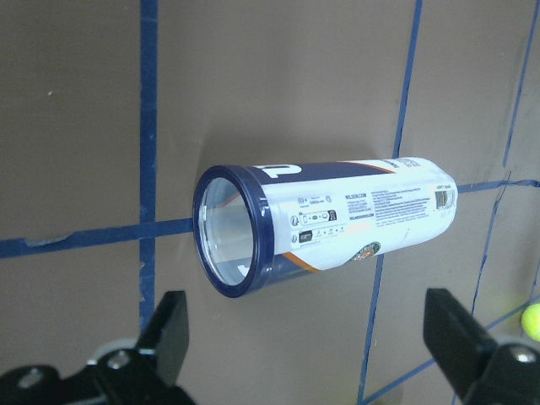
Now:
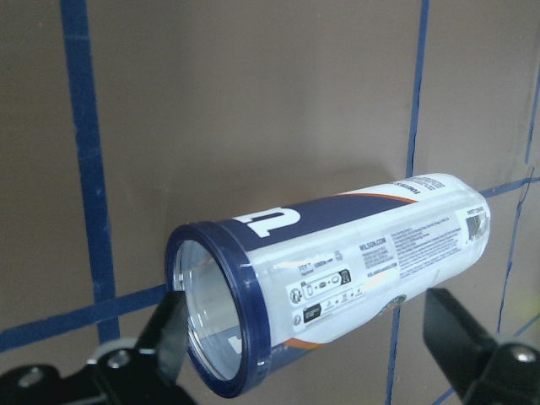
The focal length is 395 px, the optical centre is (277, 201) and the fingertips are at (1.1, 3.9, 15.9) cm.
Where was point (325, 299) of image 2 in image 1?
[316, 228]
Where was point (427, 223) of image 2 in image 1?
[401, 189]
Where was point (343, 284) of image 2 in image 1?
[330, 221]
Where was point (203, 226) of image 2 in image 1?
[230, 166]
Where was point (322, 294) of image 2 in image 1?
[314, 224]
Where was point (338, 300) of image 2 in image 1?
[326, 232]
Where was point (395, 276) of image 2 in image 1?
[371, 224]
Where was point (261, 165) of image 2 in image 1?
[274, 133]
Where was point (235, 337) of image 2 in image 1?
[242, 265]
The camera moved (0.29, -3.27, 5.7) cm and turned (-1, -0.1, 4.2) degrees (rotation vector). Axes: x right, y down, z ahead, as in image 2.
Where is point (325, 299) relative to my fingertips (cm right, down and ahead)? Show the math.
Match in image 1: (316, 228)
Lens distortion: small
With the camera's turn undone = (316, 228) rotated by (1, 0.1, -4.2) degrees = (318, 218)
Parallax in y = 218 − 299 = -81 px
Pixels from centre = 218 − 201 = 17 px
Depth = (focal length × move down − pixels from centre × move ahead) / parallax = (395 × (-3.27) − 17 × 5.7) / (-81) = (-1291.65 − 96.9) / (-81) = -1388.55 / (-81) = 17.1 cm
Right of the camera = (x − centre x) × depth / focal length = (325 − 277) × 17.1 / 395 = 2.1 cm
Down from the camera = (y − centre y) × depth / focal length = (299 − 201) × 17.1 / 395 = 4.2 cm
From the fingertips = (right, down, depth) − fingertips = (2.1, 4.2, 17.1) − (1.1, 3.9, 15.9) = (1.0, 0.3, 1.2) cm
Between the fingers? maybe
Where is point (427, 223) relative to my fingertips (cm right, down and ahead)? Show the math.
Match in image 1: (401, 189)
Lens distortion: small
With the camera's turn undone = (401, 189) rotated by (1, 0.1, -4.2) degrees = (400, 173)
Parallax in y = 173 − 223 = -50 px
Pixels from centre = 173 − 201 = -28 px
Depth = (focal length × move down − pixels from centre × move ahead) / parallax = (395 × (-3.27) − (-28) × 5.7) / (-50) = (-1291.65 − (-159.6)) / (-50) = -1132.05 / (-50) = 22.6 cm
Right of the camera = (x − centre x) × depth / focal length = (427 − 277) × 22.6 / 395 = 8.6 cm
Down from the camera = (y − centre y) × depth / focal length = (223 − 201) × 22.6 / 395 = 1.3 cm
From the fingertips = (right, down, depth) − fingertips = (8.6, 1.3, 22.6) − (1.1, 3.9, 15.9) = (7.5, -2.6, 6.7) cm
Between the fingers? no
